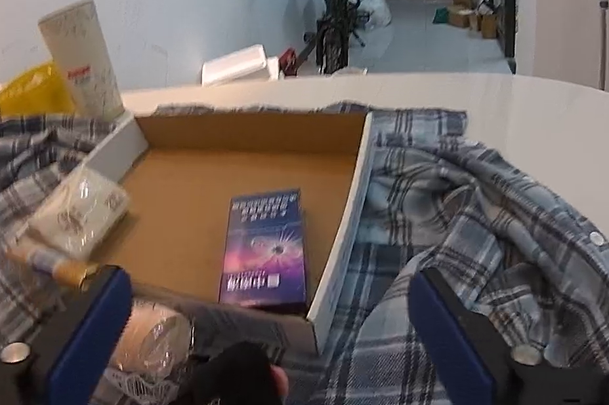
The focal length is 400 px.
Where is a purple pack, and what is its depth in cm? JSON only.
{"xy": [266, 275], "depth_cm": 22.4}
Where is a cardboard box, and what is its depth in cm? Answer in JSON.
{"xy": [182, 169], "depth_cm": 36.5}
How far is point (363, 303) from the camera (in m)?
0.219
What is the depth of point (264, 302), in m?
0.208
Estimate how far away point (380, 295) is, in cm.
22.0
